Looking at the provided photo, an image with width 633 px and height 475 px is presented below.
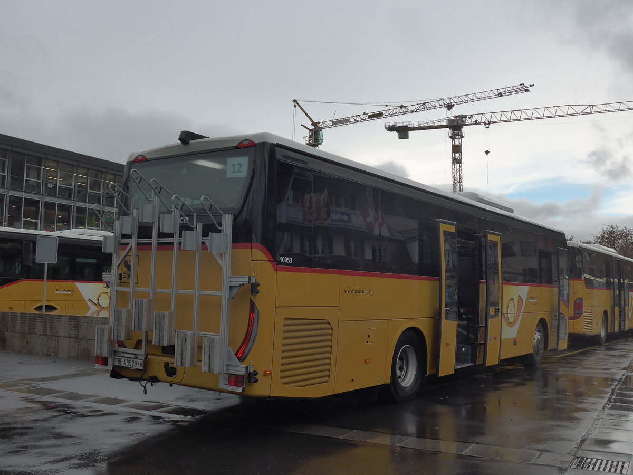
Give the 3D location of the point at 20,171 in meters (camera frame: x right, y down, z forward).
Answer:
(-20.62, -4.62, 41.66)

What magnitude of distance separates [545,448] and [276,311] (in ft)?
11.0

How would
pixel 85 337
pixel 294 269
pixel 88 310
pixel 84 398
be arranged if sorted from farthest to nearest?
pixel 88 310 > pixel 85 337 > pixel 84 398 > pixel 294 269

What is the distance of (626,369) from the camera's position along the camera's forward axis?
45.0 ft

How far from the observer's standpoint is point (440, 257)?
984 cm

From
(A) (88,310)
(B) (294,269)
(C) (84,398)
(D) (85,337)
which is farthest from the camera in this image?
(A) (88,310)

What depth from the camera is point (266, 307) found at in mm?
6582

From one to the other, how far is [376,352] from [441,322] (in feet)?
5.94

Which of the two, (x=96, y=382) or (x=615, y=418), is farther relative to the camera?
(x=96, y=382)

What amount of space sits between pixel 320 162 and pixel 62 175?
41.9 meters

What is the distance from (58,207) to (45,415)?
131 ft

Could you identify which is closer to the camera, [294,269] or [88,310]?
[294,269]

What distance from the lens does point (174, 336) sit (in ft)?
22.7

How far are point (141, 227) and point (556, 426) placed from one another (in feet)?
19.4

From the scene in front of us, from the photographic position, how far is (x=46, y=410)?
8336 mm

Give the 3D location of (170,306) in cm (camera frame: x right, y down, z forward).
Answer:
(-179, 84, 731)

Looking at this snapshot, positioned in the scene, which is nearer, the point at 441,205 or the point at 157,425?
the point at 157,425

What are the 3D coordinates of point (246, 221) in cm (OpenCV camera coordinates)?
(-78, -17, 667)

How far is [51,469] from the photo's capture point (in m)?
5.64

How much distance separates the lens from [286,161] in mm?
7035

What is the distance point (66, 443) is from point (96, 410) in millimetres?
1822

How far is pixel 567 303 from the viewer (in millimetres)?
16344

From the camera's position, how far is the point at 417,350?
9484mm
